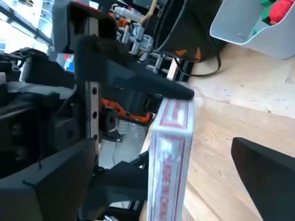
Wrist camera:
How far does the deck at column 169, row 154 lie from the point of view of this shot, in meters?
Maybe 0.088 meters.
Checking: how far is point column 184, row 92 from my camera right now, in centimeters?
The depth is 12.5 centimeters.
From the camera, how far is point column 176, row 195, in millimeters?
Looks like 92 millimeters.
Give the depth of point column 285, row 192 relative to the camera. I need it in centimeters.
It's roughly 7.1 centimeters from the lens.
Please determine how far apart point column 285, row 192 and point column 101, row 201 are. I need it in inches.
Best guess: 5.0 inches.
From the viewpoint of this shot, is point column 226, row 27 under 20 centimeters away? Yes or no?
No
